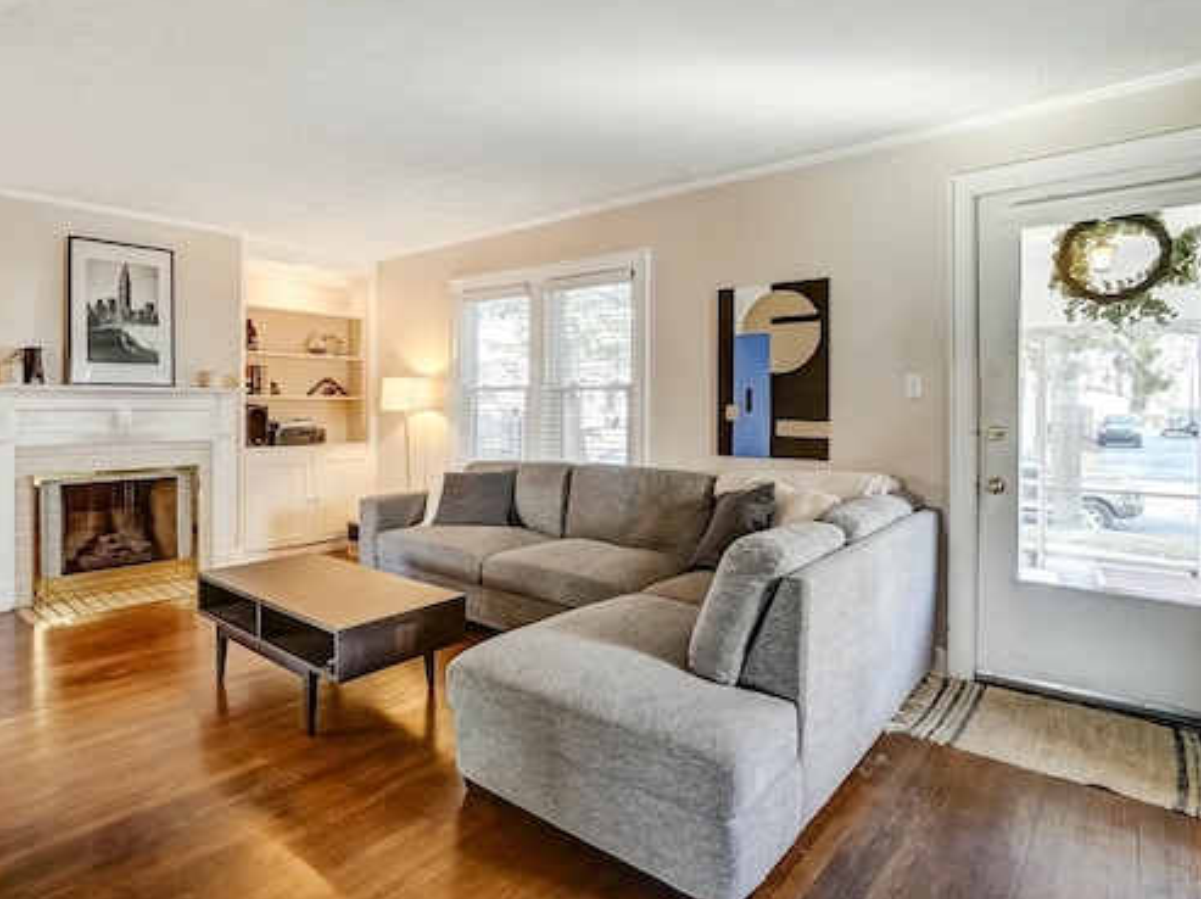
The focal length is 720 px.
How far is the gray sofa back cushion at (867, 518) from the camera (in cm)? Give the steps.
Edges: (821, 520), (914, 507)
Actual size ≈ 33.8 cm
Size in pixels = √((914 - 821)² + (520 - 507)²) = 94 px
Distance from the camera = focal length × actual size / size in pixels = 720 × 33.8 / 94 = 258.9 cm
